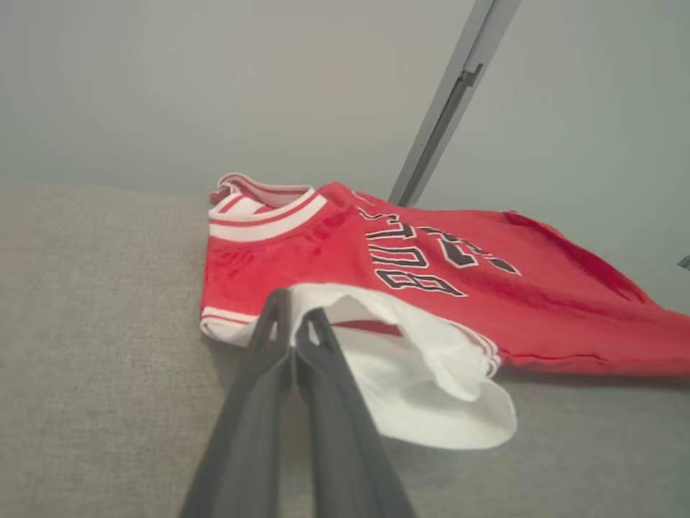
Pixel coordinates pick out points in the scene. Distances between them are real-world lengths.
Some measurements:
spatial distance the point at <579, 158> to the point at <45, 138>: 961 millimetres
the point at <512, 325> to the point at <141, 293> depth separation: 62 millimetres
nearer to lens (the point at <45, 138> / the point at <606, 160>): the point at <45, 138>
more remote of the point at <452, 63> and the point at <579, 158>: the point at <579, 158>
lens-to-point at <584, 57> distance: 634 millimetres
